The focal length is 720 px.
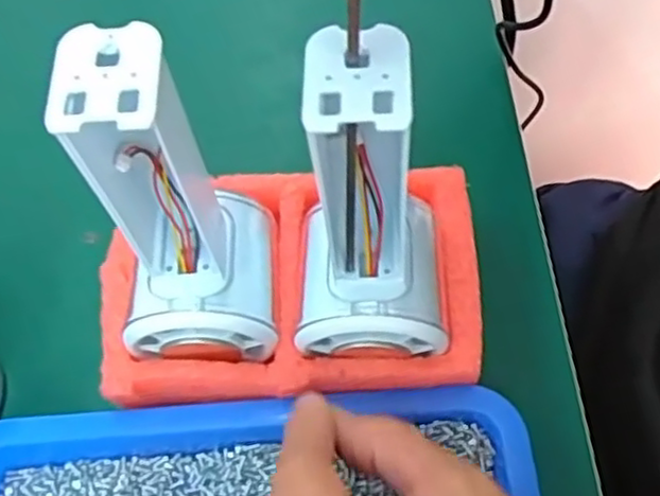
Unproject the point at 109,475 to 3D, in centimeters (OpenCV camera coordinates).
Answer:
(-8.6, 8.8, 28.0)

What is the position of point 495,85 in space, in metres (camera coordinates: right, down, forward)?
(0.070, -0.069, 0.307)

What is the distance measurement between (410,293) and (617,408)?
18.2 cm

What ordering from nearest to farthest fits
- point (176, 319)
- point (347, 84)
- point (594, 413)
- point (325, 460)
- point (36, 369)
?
point (347, 84) < point (325, 460) < point (176, 319) < point (36, 369) < point (594, 413)

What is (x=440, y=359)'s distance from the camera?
0.266m

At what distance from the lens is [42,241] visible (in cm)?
34.9

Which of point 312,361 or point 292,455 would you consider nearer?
point 292,455

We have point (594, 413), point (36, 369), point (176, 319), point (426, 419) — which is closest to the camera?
point (176, 319)

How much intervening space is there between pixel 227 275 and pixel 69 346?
11.1 centimetres

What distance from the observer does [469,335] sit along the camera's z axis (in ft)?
0.879

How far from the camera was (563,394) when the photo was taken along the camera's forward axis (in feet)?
0.956

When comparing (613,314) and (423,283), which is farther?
(613,314)

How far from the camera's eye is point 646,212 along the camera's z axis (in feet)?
1.389

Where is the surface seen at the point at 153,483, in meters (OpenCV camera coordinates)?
(-0.069, 0.092, 0.280)

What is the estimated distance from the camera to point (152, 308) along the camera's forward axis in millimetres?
251

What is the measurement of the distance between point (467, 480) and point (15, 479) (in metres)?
0.180

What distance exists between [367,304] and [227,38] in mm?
227

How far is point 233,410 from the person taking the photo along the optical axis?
0.276m

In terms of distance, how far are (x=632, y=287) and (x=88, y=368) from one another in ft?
0.930

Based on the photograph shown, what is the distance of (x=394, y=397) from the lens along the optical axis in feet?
0.903

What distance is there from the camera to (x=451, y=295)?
27.6 centimetres

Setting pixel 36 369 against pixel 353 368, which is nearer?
pixel 353 368

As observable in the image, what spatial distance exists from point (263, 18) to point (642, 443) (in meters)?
0.307
